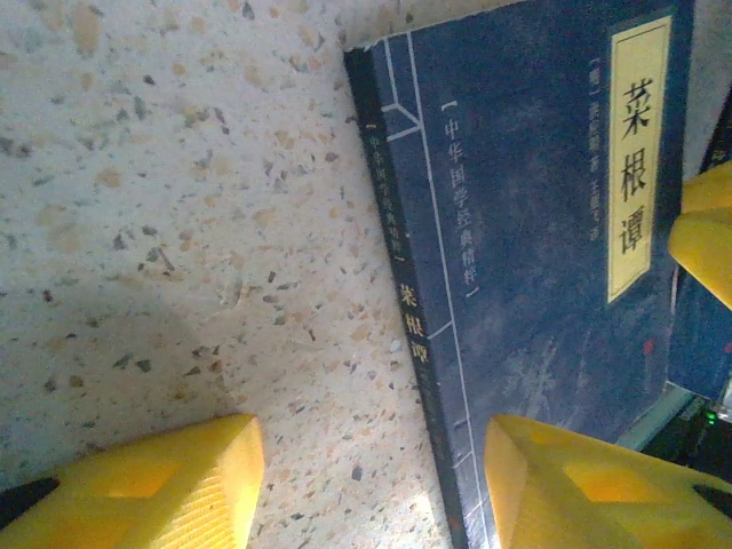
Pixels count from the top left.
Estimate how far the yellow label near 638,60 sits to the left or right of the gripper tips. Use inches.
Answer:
3.2in right
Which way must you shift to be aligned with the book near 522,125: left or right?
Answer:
right
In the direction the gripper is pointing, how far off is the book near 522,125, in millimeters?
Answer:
47mm
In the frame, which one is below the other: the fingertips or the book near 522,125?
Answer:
the fingertips
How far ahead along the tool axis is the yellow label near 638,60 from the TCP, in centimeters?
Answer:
8.5cm
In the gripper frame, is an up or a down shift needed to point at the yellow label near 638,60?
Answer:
up
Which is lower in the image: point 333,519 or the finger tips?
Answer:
point 333,519
